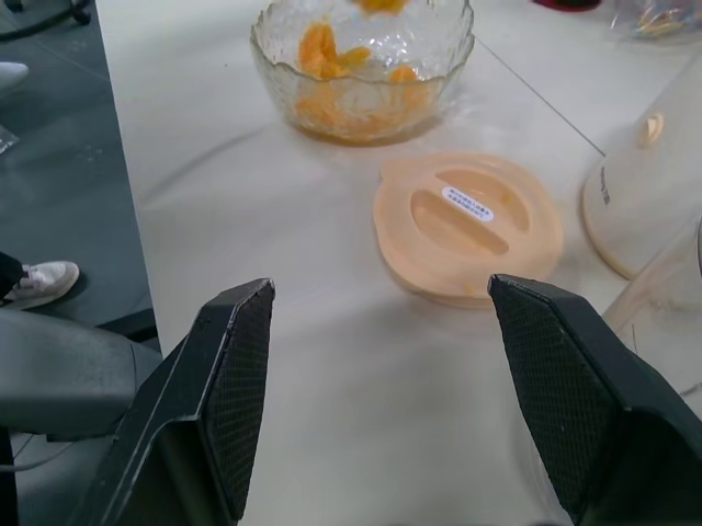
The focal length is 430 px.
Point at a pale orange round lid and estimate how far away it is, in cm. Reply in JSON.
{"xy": [462, 218], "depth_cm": 28.0}
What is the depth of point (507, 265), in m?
0.264
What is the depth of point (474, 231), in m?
0.278
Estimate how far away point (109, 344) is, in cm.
39.5
